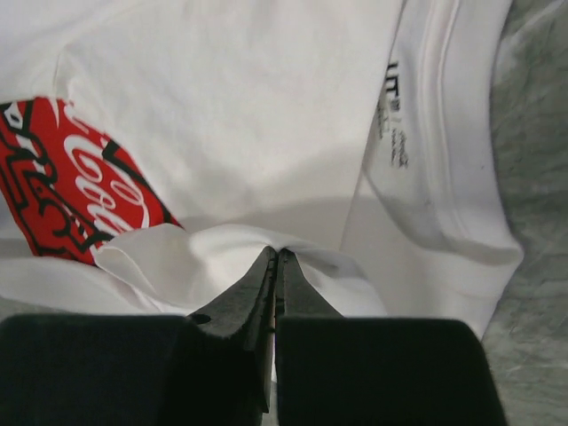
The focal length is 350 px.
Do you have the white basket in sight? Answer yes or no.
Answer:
No.
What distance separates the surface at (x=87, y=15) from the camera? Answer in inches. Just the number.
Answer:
8.6
